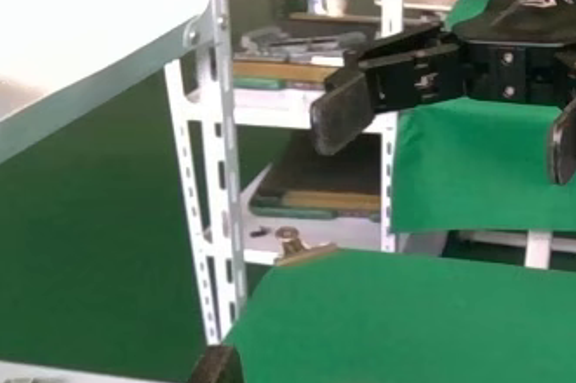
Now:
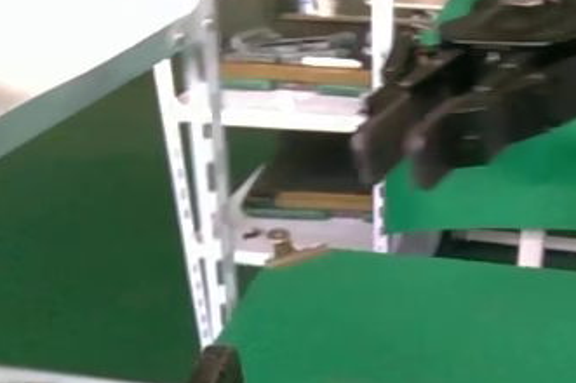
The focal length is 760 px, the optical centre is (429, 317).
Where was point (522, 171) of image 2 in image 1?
[529, 173]
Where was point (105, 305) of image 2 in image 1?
[112, 304]
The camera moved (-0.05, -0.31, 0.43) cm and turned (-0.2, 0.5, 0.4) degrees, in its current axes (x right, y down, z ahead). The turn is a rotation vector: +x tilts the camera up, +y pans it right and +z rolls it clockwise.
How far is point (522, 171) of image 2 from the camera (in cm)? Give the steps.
Match in image 1: (529, 173)
Lens distortion: small
With the camera's turn undone = (529, 173) rotated by (0.2, -0.5, -0.4) degrees = (521, 170)
Disparity in x = 521 - 522 = -1 px, too small to triangulate
Depth ≈ 135.2 cm
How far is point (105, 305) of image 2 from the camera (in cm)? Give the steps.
Match in image 1: (112, 304)
Lens distortion: small
With the camera's turn undone = (112, 304) rotated by (0.2, -0.5, -0.4) degrees = (104, 304)
Disparity in x = 104 - 105 = -1 px, too small to triangulate
Depth ≈ 222.9 cm
